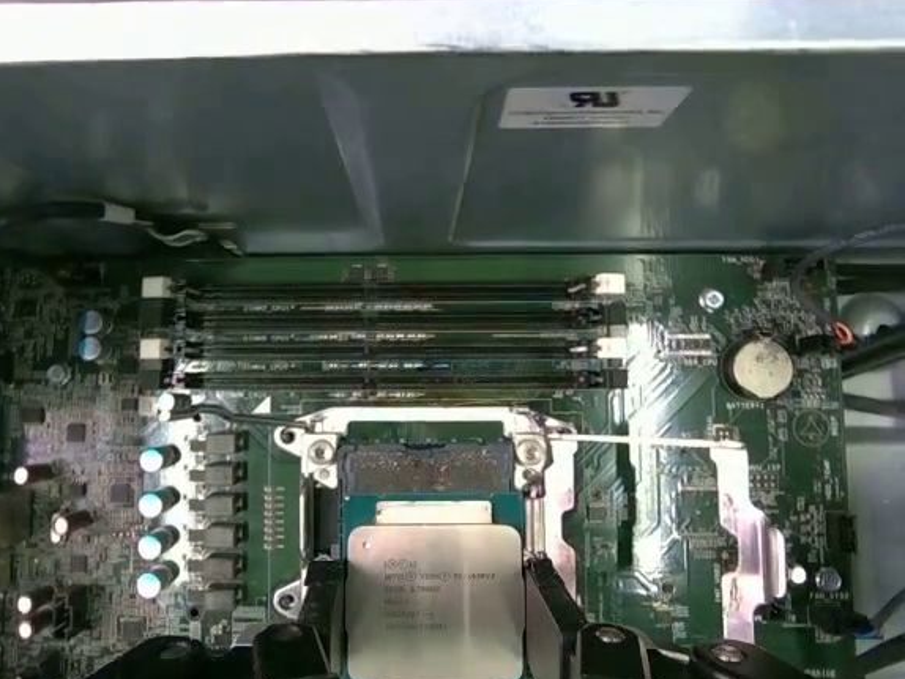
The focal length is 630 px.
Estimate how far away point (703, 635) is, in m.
0.203
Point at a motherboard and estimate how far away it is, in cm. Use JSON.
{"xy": [213, 427], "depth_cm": 21.6}
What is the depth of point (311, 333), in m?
0.217
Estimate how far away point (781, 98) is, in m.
0.106
